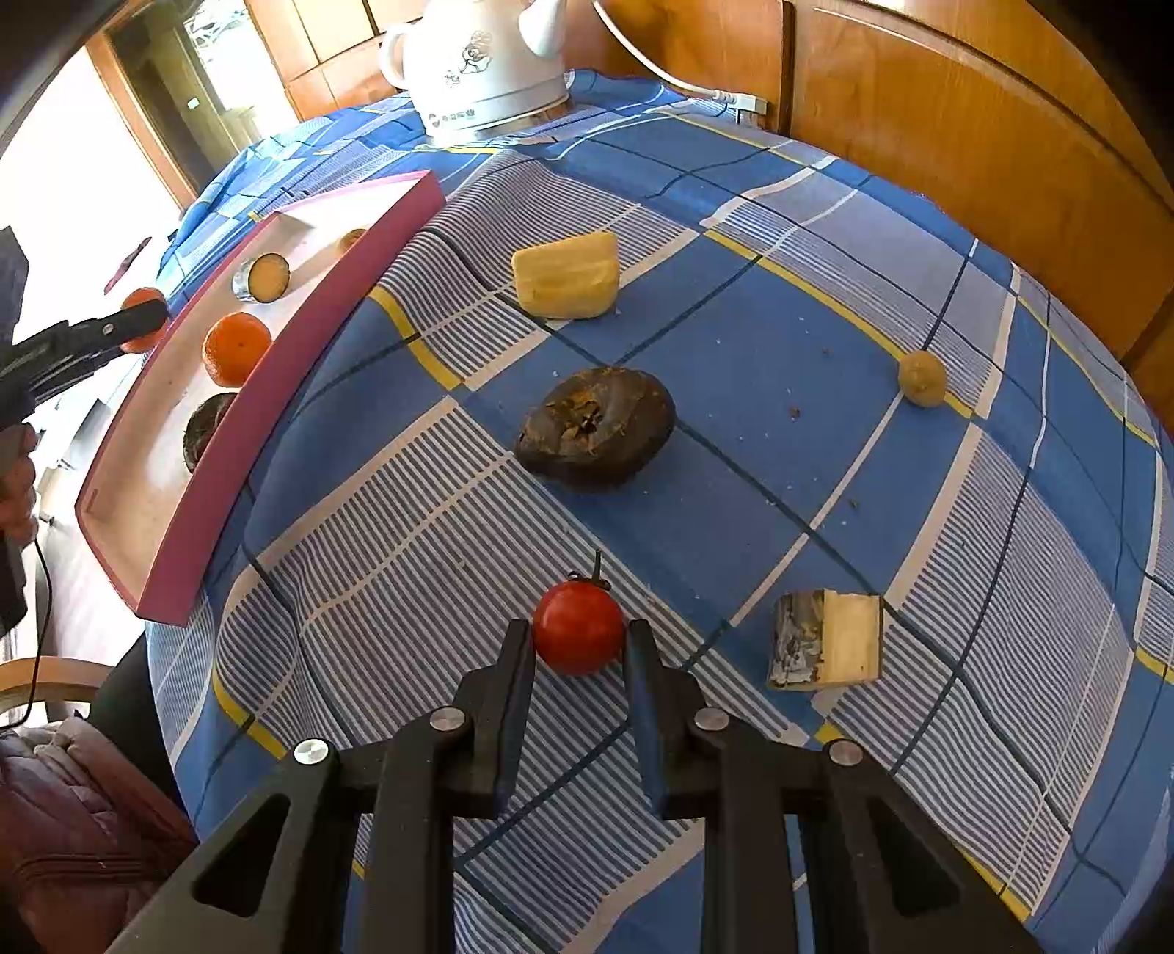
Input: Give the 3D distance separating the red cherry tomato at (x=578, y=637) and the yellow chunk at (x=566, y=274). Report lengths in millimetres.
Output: roughly 138 millimetres
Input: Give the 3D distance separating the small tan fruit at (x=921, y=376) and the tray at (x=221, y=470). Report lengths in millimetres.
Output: roughly 304 millimetres
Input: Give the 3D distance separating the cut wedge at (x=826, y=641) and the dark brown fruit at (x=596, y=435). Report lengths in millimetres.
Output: roughly 83 millimetres
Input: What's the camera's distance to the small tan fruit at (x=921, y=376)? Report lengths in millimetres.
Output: roughly 140 millimetres
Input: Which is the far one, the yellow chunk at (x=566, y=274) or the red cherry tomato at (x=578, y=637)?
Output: the yellow chunk
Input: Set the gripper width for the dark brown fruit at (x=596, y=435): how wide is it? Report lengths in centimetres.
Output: roughly 4.4 centimetres
